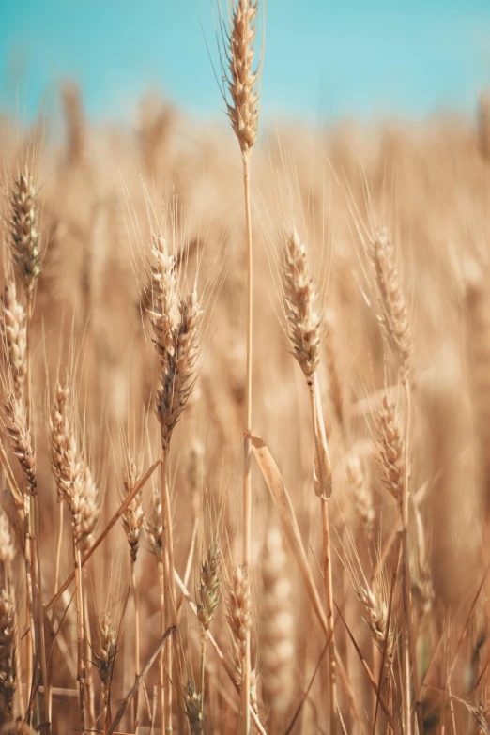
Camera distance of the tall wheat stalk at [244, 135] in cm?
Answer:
38.2 centimetres
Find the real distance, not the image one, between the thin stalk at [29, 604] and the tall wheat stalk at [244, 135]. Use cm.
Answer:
34.1 centimetres
